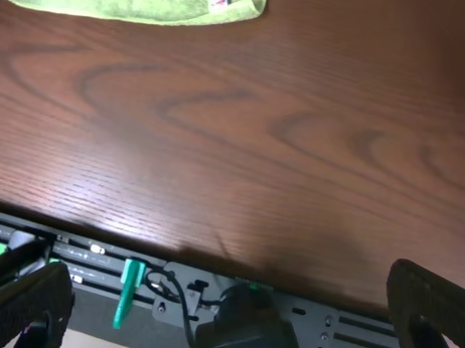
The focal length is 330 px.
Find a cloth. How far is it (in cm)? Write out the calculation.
Location: (159, 5)
Opposite edges: (19, 5), (265, 5)
Size in the image = 265 - 19 = 246 px
Physical size ≈ 27.9 cm
Depth = focal length * physical size / size in the image = 330 * 27.9 / 246 = 37.4 cm
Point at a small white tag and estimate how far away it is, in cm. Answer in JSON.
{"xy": [221, 4], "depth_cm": 36.1}
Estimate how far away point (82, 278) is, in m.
0.374
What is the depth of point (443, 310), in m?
0.072
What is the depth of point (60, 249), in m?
0.370
